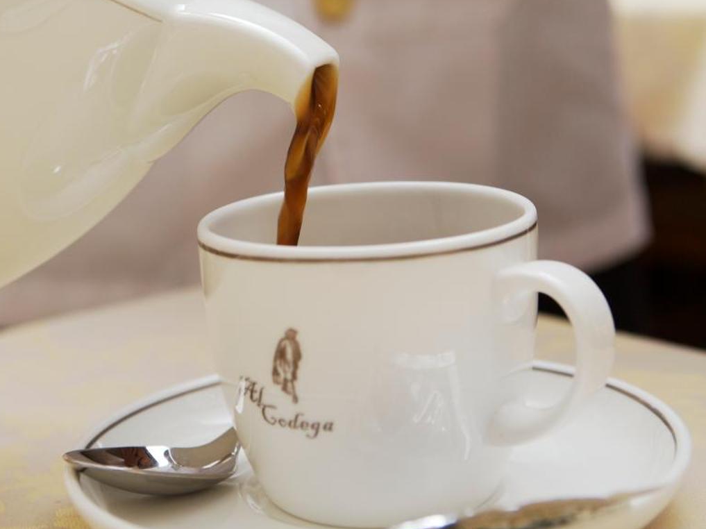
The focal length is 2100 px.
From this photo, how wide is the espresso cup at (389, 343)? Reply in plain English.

About 0.083 m, judging by the image.

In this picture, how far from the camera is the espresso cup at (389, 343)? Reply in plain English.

Close to 0.504 m.

